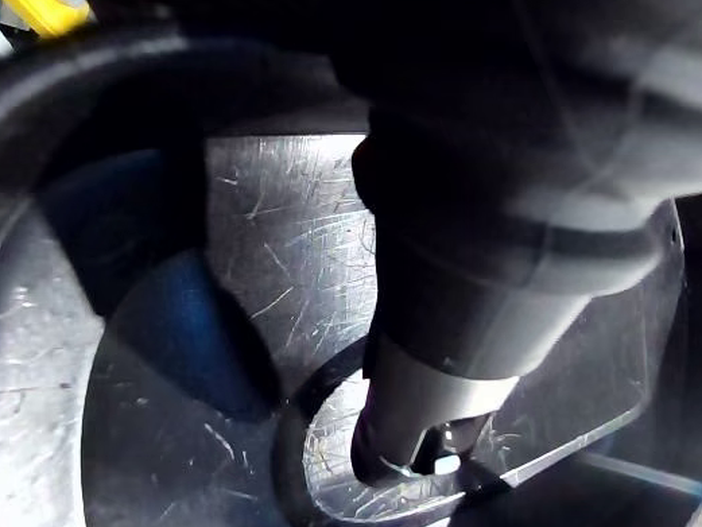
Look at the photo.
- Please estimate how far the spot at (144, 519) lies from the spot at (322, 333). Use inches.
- 2.2 inches
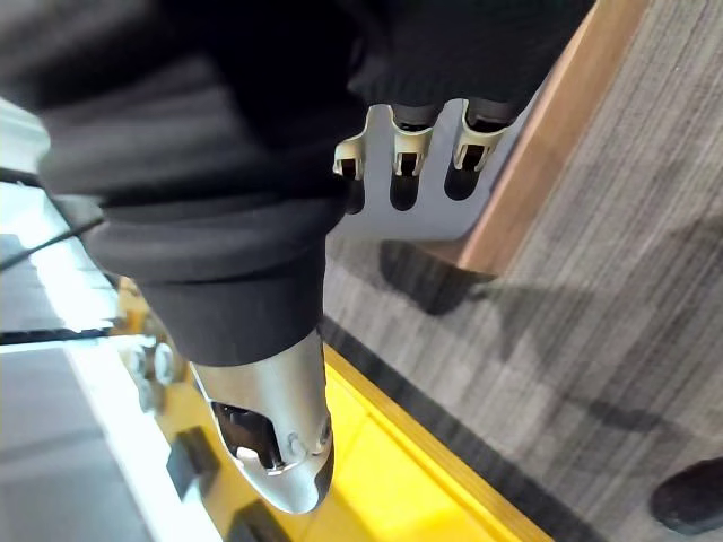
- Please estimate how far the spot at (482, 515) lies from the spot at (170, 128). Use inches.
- 19.1 inches
